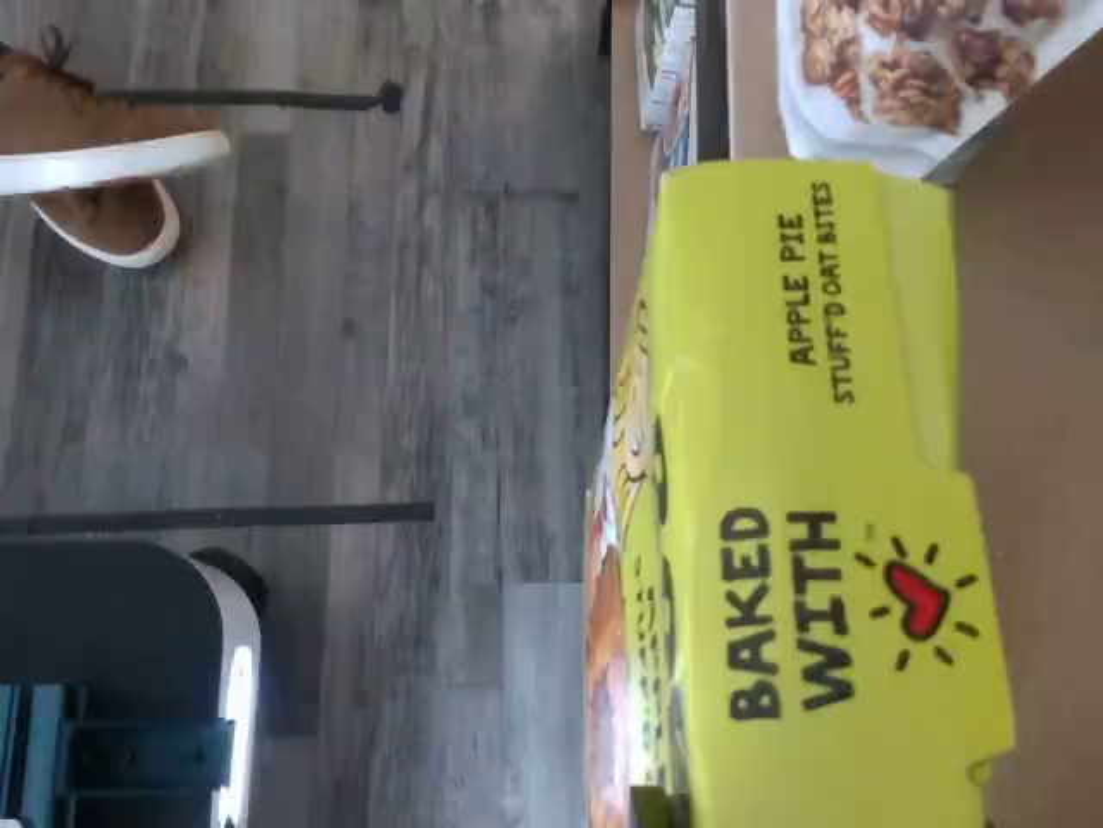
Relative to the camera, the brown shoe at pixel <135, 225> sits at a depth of 108 cm.
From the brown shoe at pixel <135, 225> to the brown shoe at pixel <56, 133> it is 14 cm.
